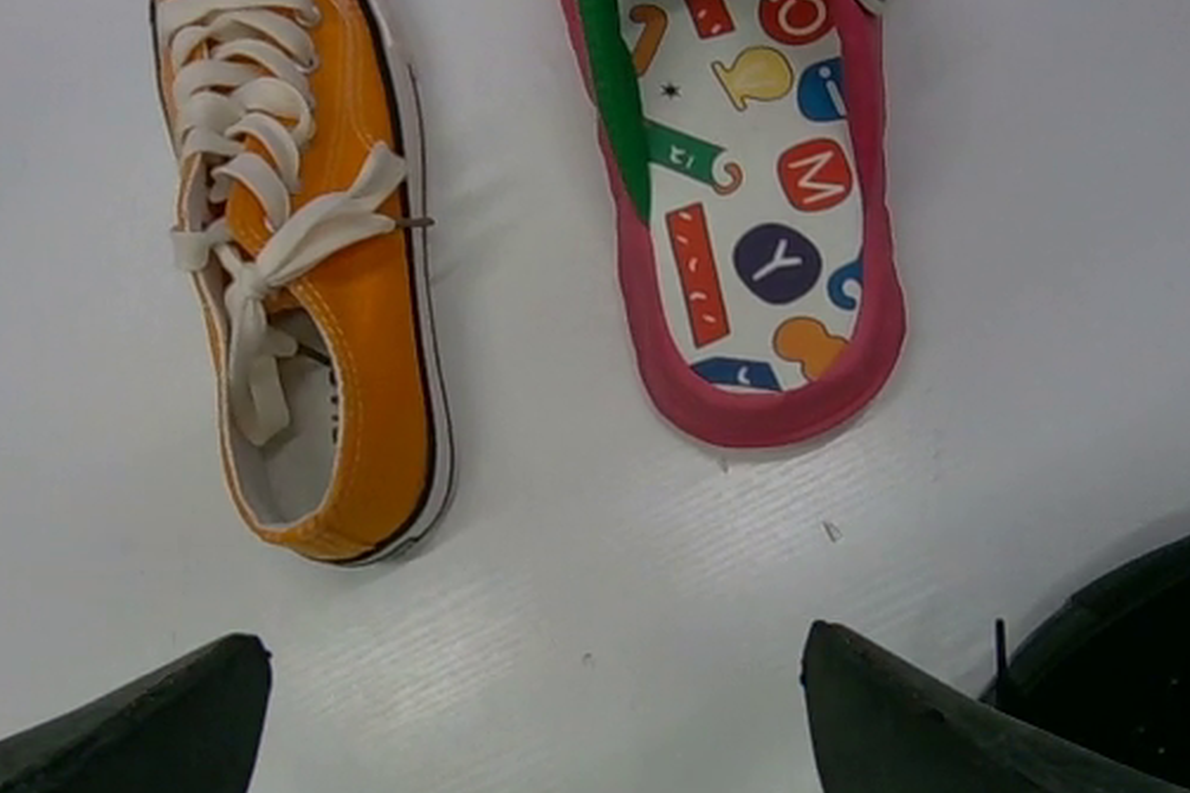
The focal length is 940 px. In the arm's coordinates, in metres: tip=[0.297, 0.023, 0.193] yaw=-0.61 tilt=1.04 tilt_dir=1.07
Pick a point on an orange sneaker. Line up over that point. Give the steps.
Orange sneaker: at (315, 240)
Where the gripper would land: (638, 663)
Gap right in the picture ≈ -0.085 m
Gap up in the picture ≈ 0.123 m
Picture right, in the arm's axes = (cos(yaw), sin(yaw)) = (cos(-0.61), sin(-0.61)) = (0.820, -0.573)
Picture up, in the arm's axes = (-sin(yaw), cos(yaw)) = (0.573, 0.820)
Move = gap right · picture right + gap up · picture up = -0.085 · (0.820, -0.573) + 0.123 · (0.573, 0.820) = (0.001, 0.150) m
Goal = tip + move = (0.297, 0.023) + (0.001, 0.150) = (0.298, 0.173) m
Length of the move = √(0.001² + 0.150²) = 0.150 m
Already lined up (within 0.02 m)? 0.150 ≥ 0.02, so no
